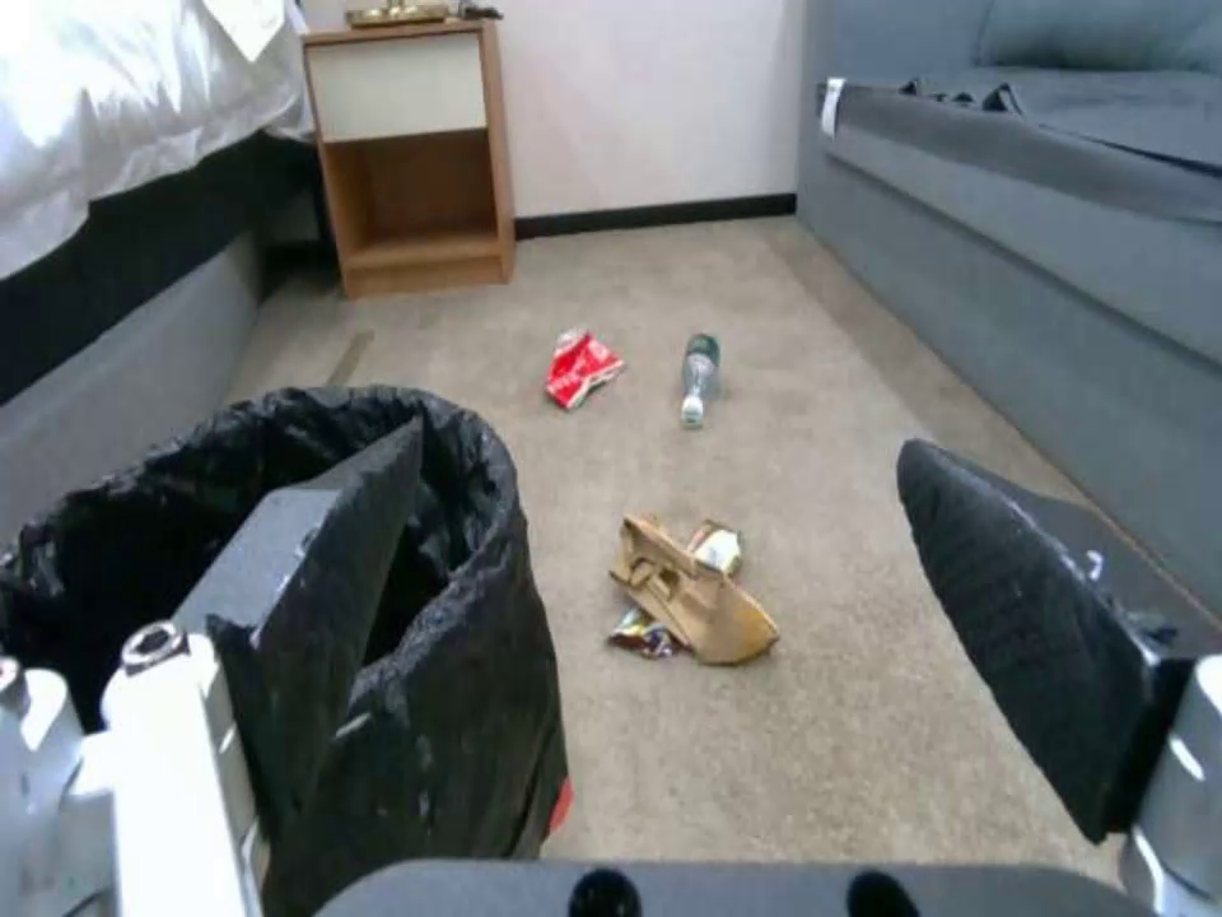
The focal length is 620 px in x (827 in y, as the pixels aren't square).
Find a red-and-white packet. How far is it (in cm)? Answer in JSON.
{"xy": [587, 364], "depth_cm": 109.8}
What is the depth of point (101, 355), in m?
0.793
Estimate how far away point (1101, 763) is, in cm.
8.4
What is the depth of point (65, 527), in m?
0.329
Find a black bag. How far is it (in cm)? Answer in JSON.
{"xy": [396, 692], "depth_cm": 24.0}
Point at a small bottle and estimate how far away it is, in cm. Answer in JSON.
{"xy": [702, 361], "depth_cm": 99.7}
